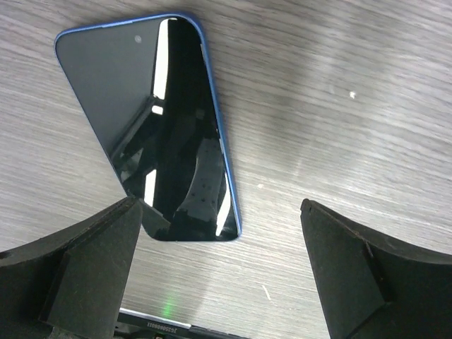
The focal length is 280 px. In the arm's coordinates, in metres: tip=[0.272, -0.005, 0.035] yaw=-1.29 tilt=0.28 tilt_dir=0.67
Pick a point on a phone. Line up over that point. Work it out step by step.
Phone: at (138, 73)
Where the gripper would land: (224, 184)
Offset right in the image ≈ -0.039 m
Offset up in the image ≈ 0.063 m
Image right, in the arm's axes = (cos(yaw), sin(yaw)) = (cos(-1.29), sin(-1.29)) = (0.277, -0.961)
Image up, in the arm's axes = (-sin(yaw), cos(yaw)) = (0.961, 0.277)
Move = offset right × image right + offset up × image up = -0.039 × (0.277, -0.961) + 0.063 × (0.961, 0.277) = (0.050, 0.055) m
Target = tip + move = (0.272, -0.005) + (0.050, 0.055) = (0.322, 0.050) m
Distance to move = √(0.050² + 0.055²) = 0.074 m
Lined up already (within 0.02 m)? 0.074 ≥ 0.02, so no
